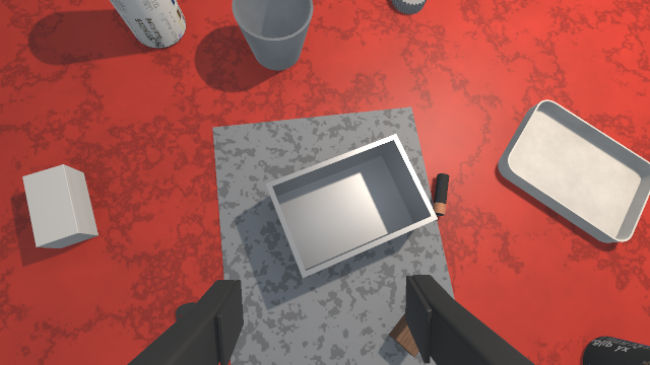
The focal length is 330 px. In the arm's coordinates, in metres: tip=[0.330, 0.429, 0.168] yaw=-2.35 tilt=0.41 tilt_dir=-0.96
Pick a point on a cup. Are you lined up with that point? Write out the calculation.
Cup: at (274, 25)
Where the gripper would land: (307, 276)
Error right in the image ≈ -0.038 m
Error up in the image ≈ 0.322 m
Image right, in the arm's axes = (cos(yaw), sin(yaw)) = (cos(-2.35), sin(-2.35)) = (-0.703, -0.711)
Image up, in the arm's axes = (-sin(yaw), cos(yaw)) = (0.711, -0.703)
Move = error right * image right + error up * image up = -0.038 * (-0.703, -0.711) + 0.322 * (0.711, -0.703) = (0.256, -0.199) m
New position = tip + move = (0.330, 0.429) + (0.256, -0.199) = (0.586, 0.230) m
Length of the move = sqrt(0.256^2 + (-0.199)^2) = 0.324 m
Lined up (within 0.02 m)? 0.324 >= 0.02, so no
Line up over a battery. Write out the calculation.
Battery: at (441, 194)
Where the gripper would land: (307, 276)
Error right in the image ≈ 0.161 m
Error up in the image ≈ 0.090 m
Image right, in the arm's axes = (cos(yaw), sin(yaw)) = (cos(-2.35), sin(-2.35)) = (-0.703, -0.711)
Image up, in the arm's axes = (-sin(yaw), cos(yaw)) = (0.711, -0.703)
Move = error right * image right + error up * image up = 0.161 * (-0.703, -0.711) + 0.090 * (0.711, -0.703) = (-0.049, -0.178) m
New position = tip + move = (0.330, 0.429) + (-0.049, -0.178) = (0.281, 0.251) m
Length of the move = sqrt((-0.049)^2 + (-0.178)^2) = 0.185 m
Lined up before the move (within 0.02 m)? 0.185 >= 0.02, so no
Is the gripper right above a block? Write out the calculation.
Block: at (404, 337)
Where the gripper would land: (307, 276)
Error right in the image ≈ 0.099 m
Error up in the image ≈ -0.063 m
Image right, in the arm's axes = (cos(yaw), sin(yaw)) = (cos(-2.35), sin(-2.35)) = (-0.703, -0.711)
Image up, in the arm's axes = (-sin(yaw), cos(yaw)) = (0.711, -0.703)
Move = error right * image right + error up * image up = 0.099 * (-0.703, -0.711) + (-0.063) * (0.711, -0.703) = (-0.114, -0.026) m
New position = tip + move = (0.330, 0.429) + (-0.114, -0.026) = (0.216, 0.403) m
Length of the move = sqrt((-0.114)^2 + (-0.026)^2) = 0.117 m
Lined up (within 0.02 m)? 0.117 >= 0.02, so no
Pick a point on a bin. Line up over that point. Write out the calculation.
Bin: at (349, 204)
Where the gripper would land: (307, 276)
Error right in the image ≈ 0.052 m
Error up in the image ≈ 0.081 m
Image right, in the arm's axes = (cos(yaw), sin(yaw)) = (cos(-2.35), sin(-2.35)) = (-0.703, -0.711)
Image up, in the arm's axes = (-sin(yaw), cos(yaw)) = (0.711, -0.703)
Move = error right * image right + error up * image up = 0.052 * (-0.703, -0.711) + 0.081 * (0.711, -0.703) = (0.021, -0.094) m
New position = tip + move = (0.330, 0.429) + (0.021, -0.094) = (0.351, 0.335) m
Length of the move = sqrt(0.021^2 + (-0.094)^2) = 0.096 m
Lined up before the move (within 0.02 m)? 0.096 >= 0.02, so no
